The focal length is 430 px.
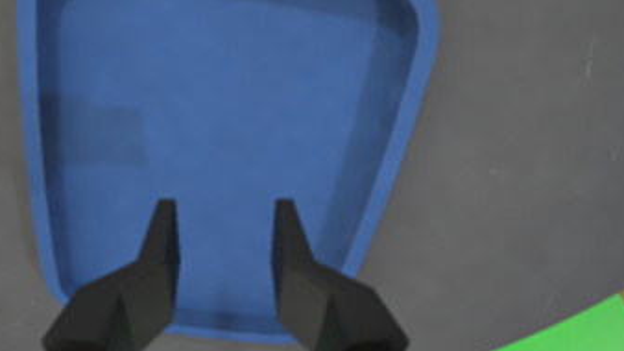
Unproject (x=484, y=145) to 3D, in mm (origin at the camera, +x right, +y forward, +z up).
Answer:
(76, 177, 12)

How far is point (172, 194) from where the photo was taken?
16.3 centimetres

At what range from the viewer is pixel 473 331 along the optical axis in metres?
0.252

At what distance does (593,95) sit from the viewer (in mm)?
173

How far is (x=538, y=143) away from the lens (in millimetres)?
181

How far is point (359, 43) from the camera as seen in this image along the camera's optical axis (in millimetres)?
142

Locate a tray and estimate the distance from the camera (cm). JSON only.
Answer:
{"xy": [213, 104], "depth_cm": 14.6}

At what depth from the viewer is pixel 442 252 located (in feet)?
0.677

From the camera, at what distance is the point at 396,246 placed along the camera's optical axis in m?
0.199

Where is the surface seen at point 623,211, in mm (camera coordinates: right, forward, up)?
(198, 222, -26)

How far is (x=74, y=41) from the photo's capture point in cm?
12.5
